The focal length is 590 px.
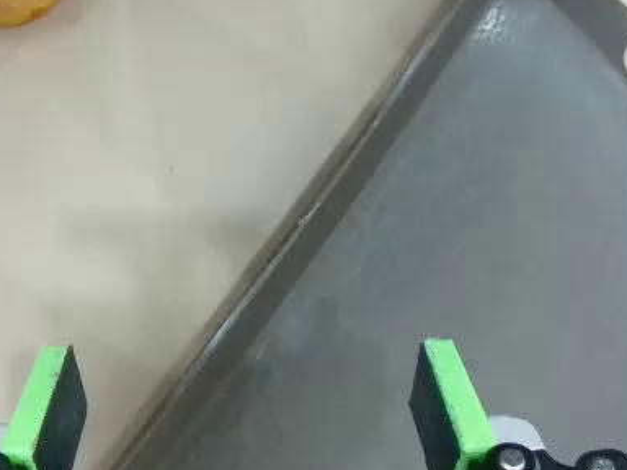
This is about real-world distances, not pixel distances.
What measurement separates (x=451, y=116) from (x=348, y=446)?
6.22 inches

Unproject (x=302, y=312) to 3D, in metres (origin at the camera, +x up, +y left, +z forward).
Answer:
(-0.033, 0.004, 0.249)

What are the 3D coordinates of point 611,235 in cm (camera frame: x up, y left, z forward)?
(-0.3, -16.4, 29.7)

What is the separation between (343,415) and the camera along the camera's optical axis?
0.25m

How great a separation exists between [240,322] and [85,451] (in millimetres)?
86

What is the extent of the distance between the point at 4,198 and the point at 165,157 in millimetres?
70

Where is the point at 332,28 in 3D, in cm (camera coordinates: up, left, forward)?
(9.5, -1.0, 26.2)

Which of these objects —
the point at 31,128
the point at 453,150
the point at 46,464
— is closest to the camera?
the point at 46,464

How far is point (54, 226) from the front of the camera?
225mm

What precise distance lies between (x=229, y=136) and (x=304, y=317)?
83mm

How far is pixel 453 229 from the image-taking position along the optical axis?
0.885 feet

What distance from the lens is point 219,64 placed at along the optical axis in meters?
0.25

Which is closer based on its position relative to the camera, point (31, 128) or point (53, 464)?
point (53, 464)

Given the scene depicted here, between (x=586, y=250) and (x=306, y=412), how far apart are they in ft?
0.55

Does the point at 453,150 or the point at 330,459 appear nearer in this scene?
the point at 330,459

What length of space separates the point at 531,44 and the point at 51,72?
0.781ft

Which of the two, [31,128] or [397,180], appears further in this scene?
[397,180]

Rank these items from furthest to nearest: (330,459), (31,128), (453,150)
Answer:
(453,150) → (330,459) → (31,128)

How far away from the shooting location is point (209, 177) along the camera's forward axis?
9.57 inches

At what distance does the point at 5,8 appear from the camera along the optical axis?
20.0 centimetres

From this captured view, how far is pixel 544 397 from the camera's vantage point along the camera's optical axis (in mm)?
280

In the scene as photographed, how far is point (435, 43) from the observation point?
9.98 inches

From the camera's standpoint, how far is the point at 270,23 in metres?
0.25
